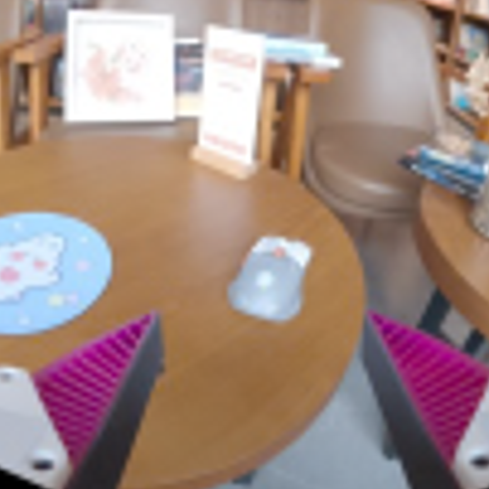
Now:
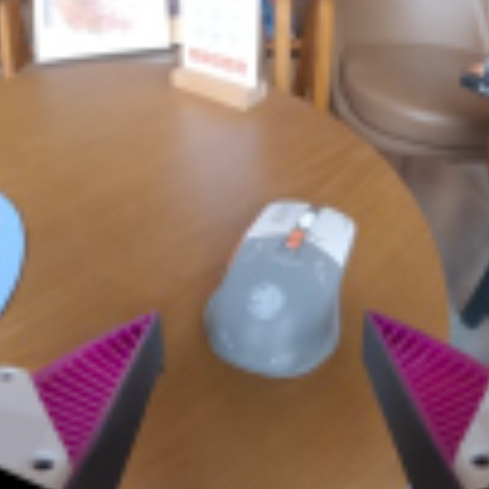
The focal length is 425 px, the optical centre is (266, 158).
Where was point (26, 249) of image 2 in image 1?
[113, 257]
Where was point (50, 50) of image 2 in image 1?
[77, 114]
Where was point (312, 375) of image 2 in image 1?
[286, 323]
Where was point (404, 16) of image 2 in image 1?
[367, 102]
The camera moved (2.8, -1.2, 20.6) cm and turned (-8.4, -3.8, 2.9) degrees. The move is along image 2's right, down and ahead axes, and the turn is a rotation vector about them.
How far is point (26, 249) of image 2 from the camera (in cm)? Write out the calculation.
Match in image 1: (113, 257)
Lens distortion: too large to triangulate
Depth ≈ 25.3 cm
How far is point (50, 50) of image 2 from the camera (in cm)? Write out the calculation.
Match in image 1: (77, 114)
Lens distortion: too large to triangulate
Depth ≈ 76.7 cm
